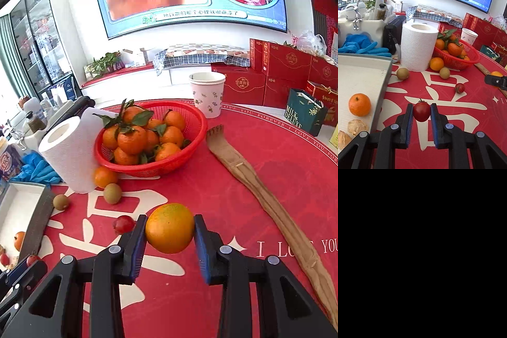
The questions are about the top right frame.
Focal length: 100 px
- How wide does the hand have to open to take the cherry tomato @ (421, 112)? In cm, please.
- Maybe 2.0 cm.
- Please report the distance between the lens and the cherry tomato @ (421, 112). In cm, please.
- Roughly 10.5 cm.
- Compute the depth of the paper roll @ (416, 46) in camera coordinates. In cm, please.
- Maybe 20.0 cm.
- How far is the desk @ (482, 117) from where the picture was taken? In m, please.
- It's about 0.184 m away.
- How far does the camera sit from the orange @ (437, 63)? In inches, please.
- It's roughly 9.5 in from the lens.
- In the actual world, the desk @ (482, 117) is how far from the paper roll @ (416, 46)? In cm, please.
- About 20.4 cm, straight-line.
